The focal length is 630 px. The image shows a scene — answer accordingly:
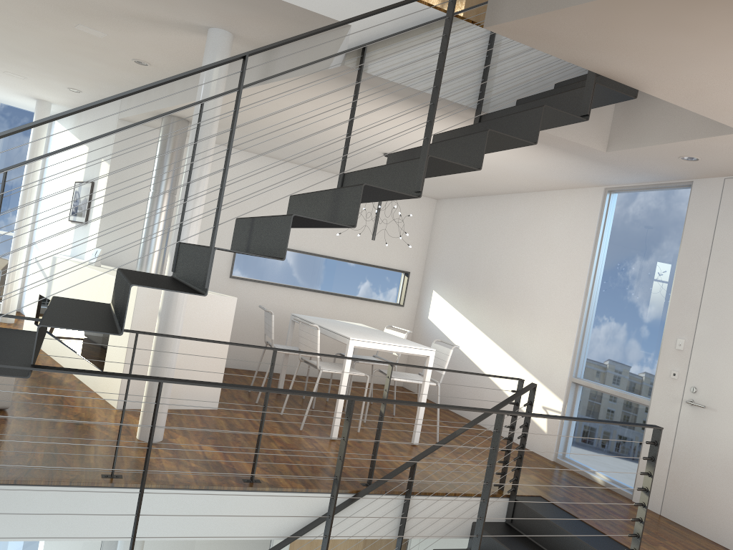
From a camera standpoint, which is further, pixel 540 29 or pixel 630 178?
pixel 630 178

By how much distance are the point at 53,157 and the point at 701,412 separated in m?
7.13

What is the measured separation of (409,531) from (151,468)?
1484 mm

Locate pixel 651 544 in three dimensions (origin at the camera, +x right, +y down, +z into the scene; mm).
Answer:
(1563, 1385, 3476)

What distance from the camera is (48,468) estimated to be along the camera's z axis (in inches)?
118

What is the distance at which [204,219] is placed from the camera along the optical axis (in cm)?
629

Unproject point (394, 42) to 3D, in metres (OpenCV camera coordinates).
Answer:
(0.14, -1.30, 3.33)

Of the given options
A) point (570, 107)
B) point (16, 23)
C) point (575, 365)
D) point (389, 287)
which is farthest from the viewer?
point (389, 287)

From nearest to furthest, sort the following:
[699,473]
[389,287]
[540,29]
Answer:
[540,29]
[699,473]
[389,287]

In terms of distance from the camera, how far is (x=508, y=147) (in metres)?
2.76

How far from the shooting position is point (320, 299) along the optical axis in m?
6.86

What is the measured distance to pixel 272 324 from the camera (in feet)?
16.9

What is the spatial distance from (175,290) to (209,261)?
5.8 inches

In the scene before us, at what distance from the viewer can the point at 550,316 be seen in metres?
5.29

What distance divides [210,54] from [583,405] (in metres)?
3.66

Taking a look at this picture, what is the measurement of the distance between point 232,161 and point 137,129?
93 centimetres

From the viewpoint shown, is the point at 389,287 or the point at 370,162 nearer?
the point at 370,162

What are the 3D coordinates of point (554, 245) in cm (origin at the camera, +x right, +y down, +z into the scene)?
(159, -39, 538)

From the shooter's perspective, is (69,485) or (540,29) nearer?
(540,29)

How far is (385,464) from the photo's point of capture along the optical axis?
13.4 ft

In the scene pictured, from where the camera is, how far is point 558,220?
5386 millimetres

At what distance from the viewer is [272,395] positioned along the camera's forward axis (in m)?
5.56

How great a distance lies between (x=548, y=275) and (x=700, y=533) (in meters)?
2.29
